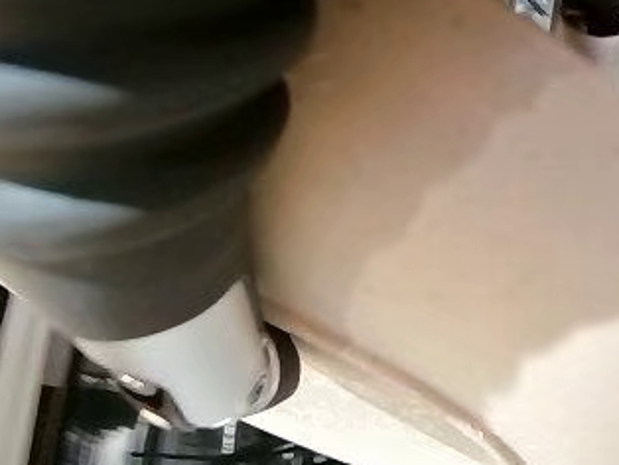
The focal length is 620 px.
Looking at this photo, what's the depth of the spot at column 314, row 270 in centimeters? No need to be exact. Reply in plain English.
It's 9 centimeters away.
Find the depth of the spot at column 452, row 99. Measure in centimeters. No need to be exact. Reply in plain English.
About 8 centimeters.
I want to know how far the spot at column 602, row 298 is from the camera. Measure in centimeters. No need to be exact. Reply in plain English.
About 9 centimeters.
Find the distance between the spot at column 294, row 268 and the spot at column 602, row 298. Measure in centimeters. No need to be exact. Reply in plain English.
I'd say 5 centimeters.
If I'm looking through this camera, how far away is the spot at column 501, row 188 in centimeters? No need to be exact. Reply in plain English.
About 8 centimeters.
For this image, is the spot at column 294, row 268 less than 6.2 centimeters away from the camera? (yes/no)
no
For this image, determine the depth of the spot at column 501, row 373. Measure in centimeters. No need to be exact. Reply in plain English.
About 10 centimeters from the camera.
